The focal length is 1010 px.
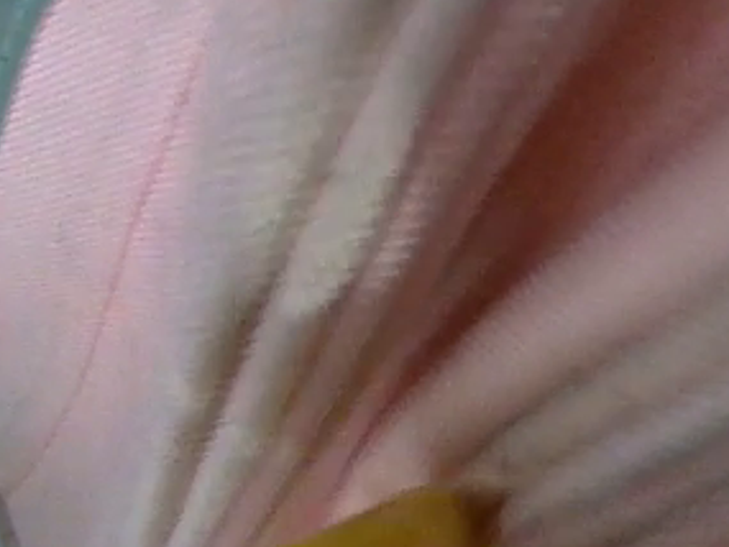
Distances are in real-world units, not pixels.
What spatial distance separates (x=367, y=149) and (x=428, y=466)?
0.03 metres

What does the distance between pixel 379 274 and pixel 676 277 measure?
26mm

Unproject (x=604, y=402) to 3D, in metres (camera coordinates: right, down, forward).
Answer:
(0.018, 0.010, 0.075)

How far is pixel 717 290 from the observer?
0.07 m

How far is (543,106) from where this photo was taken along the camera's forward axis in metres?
0.07

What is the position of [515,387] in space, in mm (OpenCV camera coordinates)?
(12, 9, 80)

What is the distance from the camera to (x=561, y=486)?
79mm

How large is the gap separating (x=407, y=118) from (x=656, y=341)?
25 millimetres

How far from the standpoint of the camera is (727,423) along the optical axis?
0.07m

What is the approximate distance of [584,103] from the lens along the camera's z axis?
0.07 metres

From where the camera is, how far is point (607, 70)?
0.233 feet

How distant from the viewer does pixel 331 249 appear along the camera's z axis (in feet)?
0.28

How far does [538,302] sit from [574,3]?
2.3 centimetres

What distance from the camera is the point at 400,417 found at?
92 millimetres

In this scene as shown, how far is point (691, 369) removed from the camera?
69 mm

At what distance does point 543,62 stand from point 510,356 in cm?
2.4

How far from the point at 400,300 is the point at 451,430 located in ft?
0.04

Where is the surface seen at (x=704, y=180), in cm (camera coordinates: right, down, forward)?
(2.3, -0.6, 6.7)
